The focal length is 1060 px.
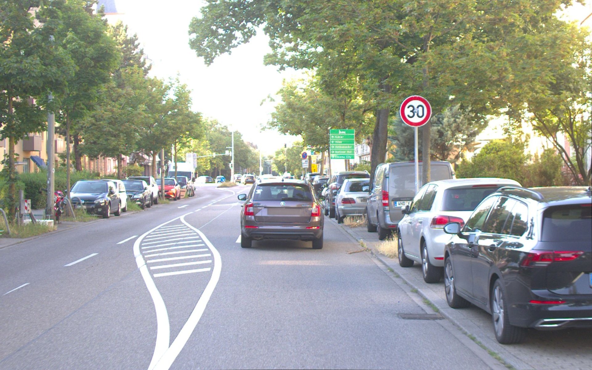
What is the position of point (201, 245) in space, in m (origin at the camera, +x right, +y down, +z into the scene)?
(-1.97, 1.35, 22.54)

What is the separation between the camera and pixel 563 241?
9306 millimetres

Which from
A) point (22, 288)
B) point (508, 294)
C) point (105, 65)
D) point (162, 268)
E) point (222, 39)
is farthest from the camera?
point (105, 65)

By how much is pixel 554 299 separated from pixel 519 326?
19.5 inches

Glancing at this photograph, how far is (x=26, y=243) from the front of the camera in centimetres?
2546

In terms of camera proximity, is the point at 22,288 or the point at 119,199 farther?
the point at 119,199

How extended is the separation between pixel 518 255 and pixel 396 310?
3337mm

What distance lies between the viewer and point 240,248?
21.7 meters

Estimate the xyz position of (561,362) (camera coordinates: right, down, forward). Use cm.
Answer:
(224, 151, 886)

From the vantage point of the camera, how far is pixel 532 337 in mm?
9704

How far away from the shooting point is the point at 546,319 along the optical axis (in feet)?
29.7

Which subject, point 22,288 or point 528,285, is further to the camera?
point 22,288

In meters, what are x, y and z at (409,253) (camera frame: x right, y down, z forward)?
(1.95, 1.22, 17.90)

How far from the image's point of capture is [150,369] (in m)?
8.41

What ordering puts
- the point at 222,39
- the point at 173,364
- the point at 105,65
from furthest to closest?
1. the point at 105,65
2. the point at 222,39
3. the point at 173,364

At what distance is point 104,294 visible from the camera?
13312 millimetres

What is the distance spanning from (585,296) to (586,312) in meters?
0.14

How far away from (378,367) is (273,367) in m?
0.88

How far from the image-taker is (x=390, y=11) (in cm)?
2186

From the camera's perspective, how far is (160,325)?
10.8 meters

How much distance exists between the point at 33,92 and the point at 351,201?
9.98 m

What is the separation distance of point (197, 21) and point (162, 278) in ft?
54.7

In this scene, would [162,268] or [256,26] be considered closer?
[162,268]
